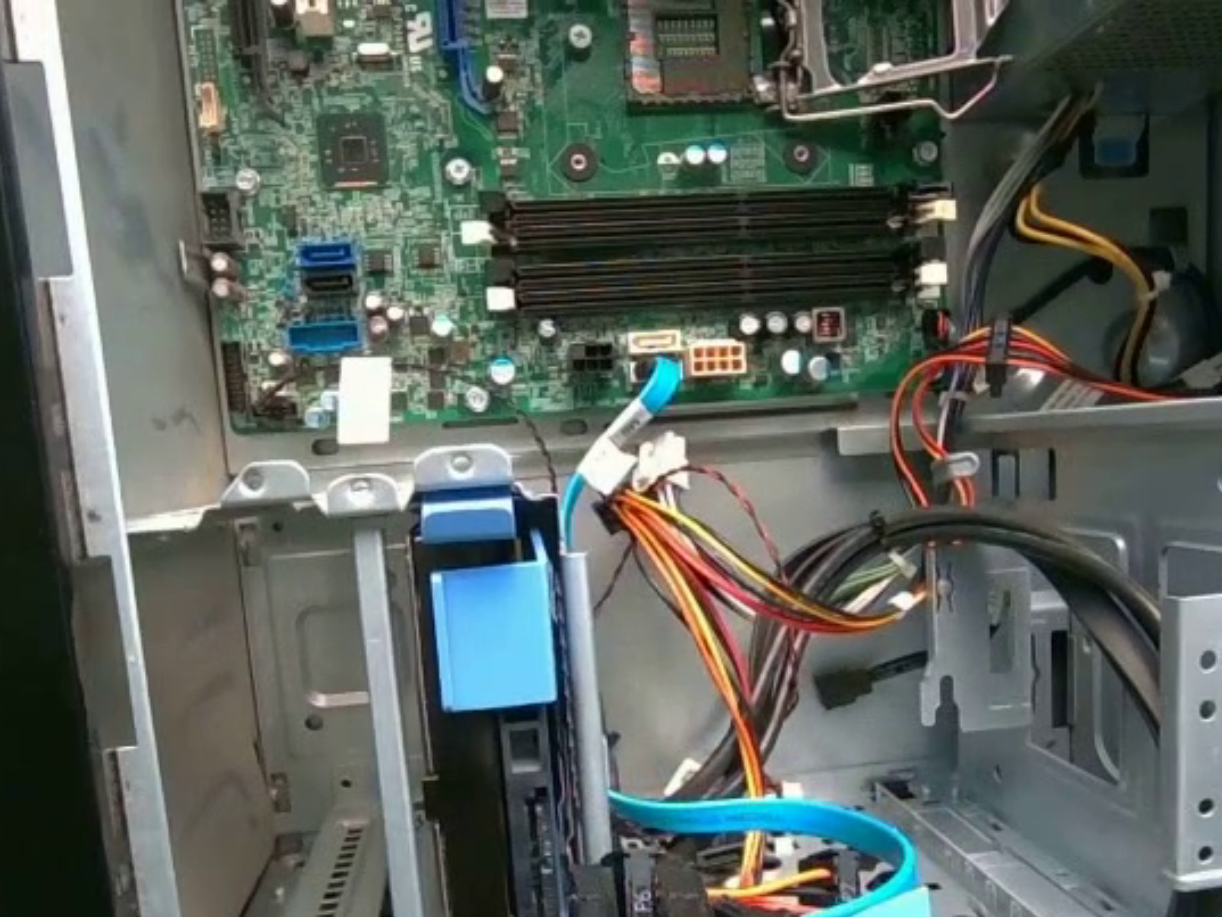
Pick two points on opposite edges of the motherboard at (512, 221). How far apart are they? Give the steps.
Actual span ≈ 23.0 cm
Edges: (201, 221), (925, 221)
Apparent span = 925 − 201 = 724 px
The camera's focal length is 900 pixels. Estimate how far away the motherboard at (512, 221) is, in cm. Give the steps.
Depth = focal length × actual span / apparent span = 900 × 23.0 / 724 = 28.6 cm
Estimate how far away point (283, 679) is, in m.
0.312
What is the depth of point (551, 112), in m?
0.287
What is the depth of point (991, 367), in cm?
27.2
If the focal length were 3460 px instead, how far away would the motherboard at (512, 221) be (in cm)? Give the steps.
Depth = focal length × actual span / apparent span = 3460 × 23.0 / 724 = 109.9 cm
